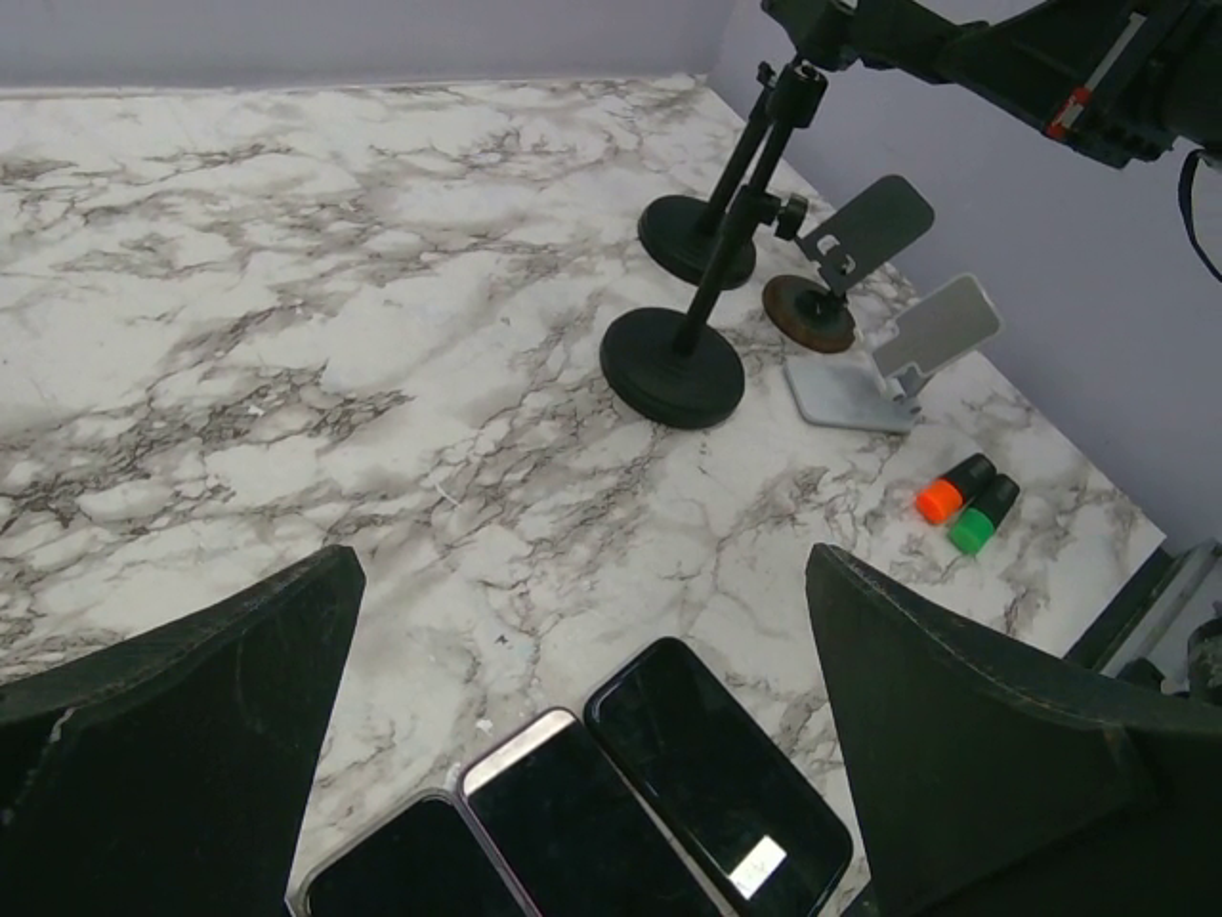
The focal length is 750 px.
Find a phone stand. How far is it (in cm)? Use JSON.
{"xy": [850, 396], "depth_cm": 63.1}
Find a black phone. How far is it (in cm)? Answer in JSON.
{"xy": [422, 864], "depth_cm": 31.9}
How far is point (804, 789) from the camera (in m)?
0.399
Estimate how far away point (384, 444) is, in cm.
44.8
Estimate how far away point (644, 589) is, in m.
0.452
